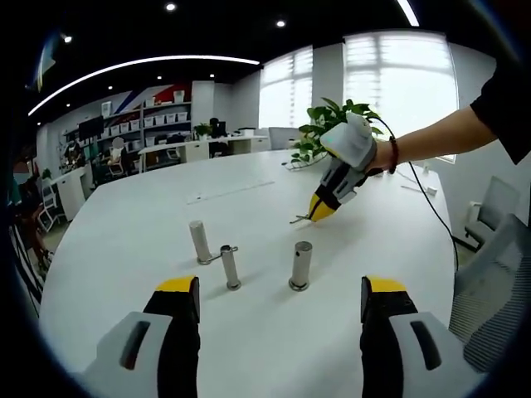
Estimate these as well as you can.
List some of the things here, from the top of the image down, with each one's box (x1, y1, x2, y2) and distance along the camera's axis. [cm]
- white storage bin: [173, 90, 185, 104], 384.2 cm
- green potted plant: [291, 98, 383, 168], 76.9 cm
- white storage bin: [166, 113, 176, 124], 385.9 cm
- green potted plant: [194, 123, 212, 140], 297.9 cm

